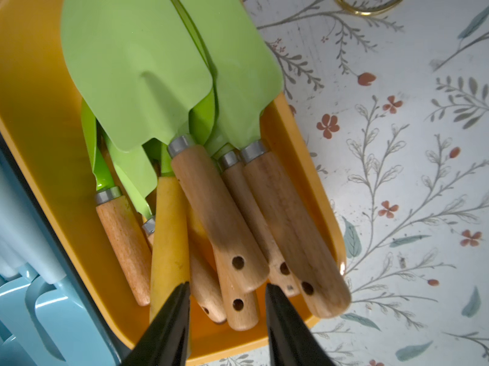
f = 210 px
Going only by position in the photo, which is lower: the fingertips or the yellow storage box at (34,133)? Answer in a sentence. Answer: The fingertips are lower in the photo.
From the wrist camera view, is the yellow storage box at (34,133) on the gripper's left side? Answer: Yes
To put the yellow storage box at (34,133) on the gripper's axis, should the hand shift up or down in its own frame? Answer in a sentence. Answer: For pointing at the yellow storage box at (34,133), the required vertical shift in the gripper's frame is up.
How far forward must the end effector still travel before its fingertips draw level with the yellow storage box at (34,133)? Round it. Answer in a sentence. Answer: Ignoring sideways offset, the yellow storage box at (34,133) is ahead of the fingertips along the tool axis by 8 centimetres.
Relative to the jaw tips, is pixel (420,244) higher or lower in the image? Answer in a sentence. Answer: In the image, pixel (420,244) appears higher than the jaw tips.
